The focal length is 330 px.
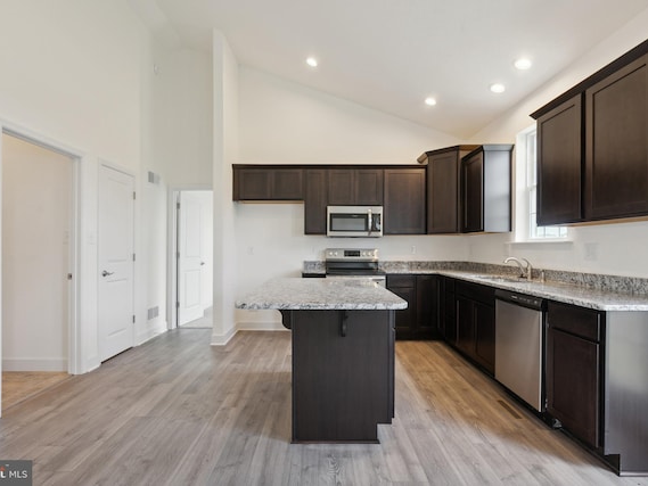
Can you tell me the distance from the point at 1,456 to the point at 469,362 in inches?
153

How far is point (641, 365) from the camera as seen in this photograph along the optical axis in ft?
6.01

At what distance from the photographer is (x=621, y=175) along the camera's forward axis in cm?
201

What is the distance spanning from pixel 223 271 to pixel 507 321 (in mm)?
3228

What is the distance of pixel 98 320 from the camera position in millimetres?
3441

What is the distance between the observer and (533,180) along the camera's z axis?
3606mm

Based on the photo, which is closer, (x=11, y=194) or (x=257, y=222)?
(x=11, y=194)

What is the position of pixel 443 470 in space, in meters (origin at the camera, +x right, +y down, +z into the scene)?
(0.66, 1.26, 1.84)

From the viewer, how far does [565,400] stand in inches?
83.5

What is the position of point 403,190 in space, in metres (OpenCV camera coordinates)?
(1.13, -0.75, 4.75)

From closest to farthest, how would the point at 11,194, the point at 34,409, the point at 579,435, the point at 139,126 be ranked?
the point at 579,435
the point at 34,409
the point at 11,194
the point at 139,126

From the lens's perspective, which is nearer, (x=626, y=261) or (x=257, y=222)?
(x=626, y=261)

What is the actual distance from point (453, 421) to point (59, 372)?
3640 millimetres

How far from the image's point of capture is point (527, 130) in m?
3.58

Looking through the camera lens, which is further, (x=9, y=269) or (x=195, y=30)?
(x=195, y=30)

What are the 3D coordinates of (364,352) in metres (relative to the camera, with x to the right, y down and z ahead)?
(0.25, 0.69, 2.08)

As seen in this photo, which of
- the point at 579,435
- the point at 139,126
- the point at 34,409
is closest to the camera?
the point at 579,435

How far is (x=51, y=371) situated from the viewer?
3216mm

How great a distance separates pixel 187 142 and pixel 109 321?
274 centimetres

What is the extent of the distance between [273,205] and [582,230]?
370 cm

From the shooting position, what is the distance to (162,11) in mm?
4130

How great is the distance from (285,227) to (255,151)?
1.25 meters

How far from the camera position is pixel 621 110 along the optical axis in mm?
1995
